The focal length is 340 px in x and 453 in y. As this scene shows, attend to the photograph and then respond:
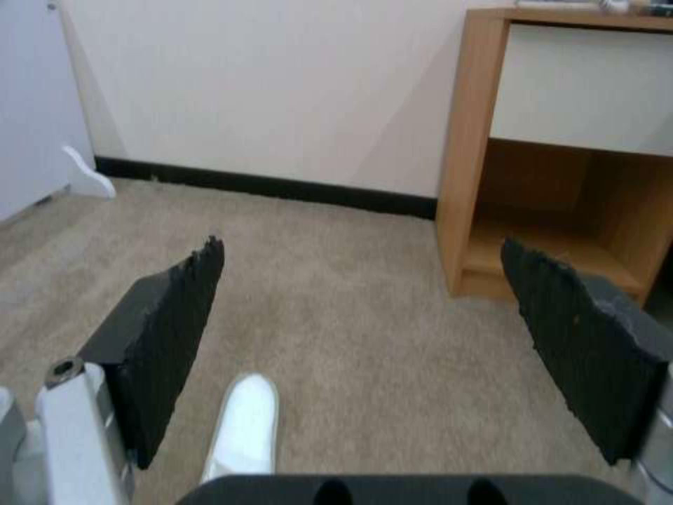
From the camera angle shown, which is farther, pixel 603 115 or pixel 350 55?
pixel 350 55

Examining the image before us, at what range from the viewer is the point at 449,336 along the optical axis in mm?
687

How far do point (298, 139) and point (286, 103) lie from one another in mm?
84

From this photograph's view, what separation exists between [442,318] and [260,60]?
2.298ft

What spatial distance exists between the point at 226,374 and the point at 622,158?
932 millimetres

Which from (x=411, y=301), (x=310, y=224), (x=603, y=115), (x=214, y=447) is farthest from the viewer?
(x=310, y=224)

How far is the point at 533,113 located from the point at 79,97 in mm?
1241

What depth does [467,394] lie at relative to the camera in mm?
587

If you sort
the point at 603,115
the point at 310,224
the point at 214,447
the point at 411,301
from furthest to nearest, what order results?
the point at 310,224
the point at 411,301
the point at 603,115
the point at 214,447

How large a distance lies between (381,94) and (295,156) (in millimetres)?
288

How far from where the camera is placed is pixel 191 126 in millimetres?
1046

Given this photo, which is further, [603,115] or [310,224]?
[310,224]

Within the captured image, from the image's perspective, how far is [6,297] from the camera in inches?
26.86

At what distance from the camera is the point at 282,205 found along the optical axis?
105.0cm

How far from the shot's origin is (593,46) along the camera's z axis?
1.830ft

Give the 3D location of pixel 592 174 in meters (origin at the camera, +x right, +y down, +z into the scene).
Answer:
(0.666, -0.150, 0.894)

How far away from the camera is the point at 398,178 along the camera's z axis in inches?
40.51

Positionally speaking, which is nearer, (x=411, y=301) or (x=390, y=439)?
(x=390, y=439)

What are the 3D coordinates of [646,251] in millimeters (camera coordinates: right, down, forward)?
(640, 2, 710)

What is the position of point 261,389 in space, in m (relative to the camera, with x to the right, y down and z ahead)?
(-0.118, 0.160, 0.523)

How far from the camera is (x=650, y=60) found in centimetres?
55.6

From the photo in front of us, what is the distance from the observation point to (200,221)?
3.141ft

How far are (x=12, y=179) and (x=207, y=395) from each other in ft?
2.521
